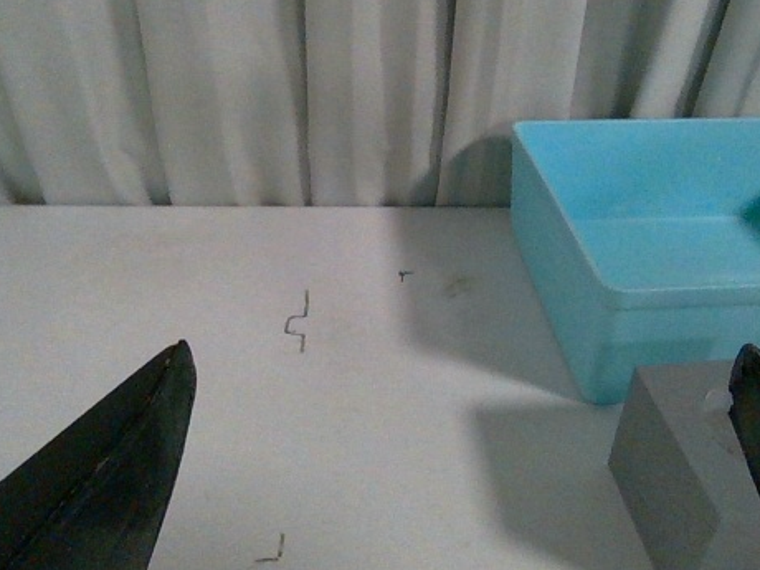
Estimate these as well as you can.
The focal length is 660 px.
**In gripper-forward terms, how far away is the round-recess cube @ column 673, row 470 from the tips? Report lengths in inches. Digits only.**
5.2

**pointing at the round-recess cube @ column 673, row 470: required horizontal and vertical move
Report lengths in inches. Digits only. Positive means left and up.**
-5.0, -7.6

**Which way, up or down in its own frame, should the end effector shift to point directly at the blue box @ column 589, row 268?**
down

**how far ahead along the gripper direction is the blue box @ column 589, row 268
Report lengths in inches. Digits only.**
9.9

